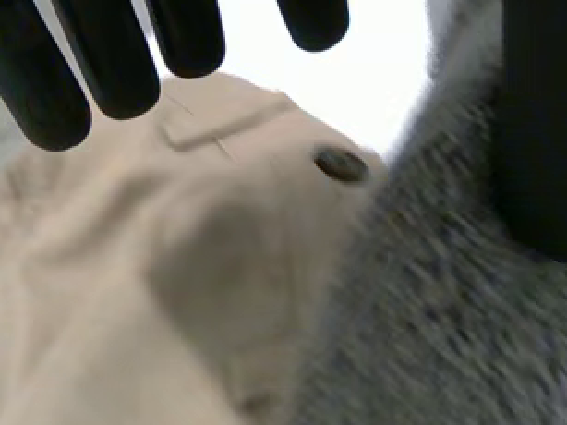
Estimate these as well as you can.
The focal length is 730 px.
Q: I want to know how far the spot at 338,183 is from the camera.
A: 22 centimeters.
Q: For my depth test, please say which of the spot at 144,342 and the spot at 19,228 is the farther object.
A: The spot at 19,228.
Q: Locate a button and estimate the distance from the camera (centimetres).
A: 340,163, 23 centimeters
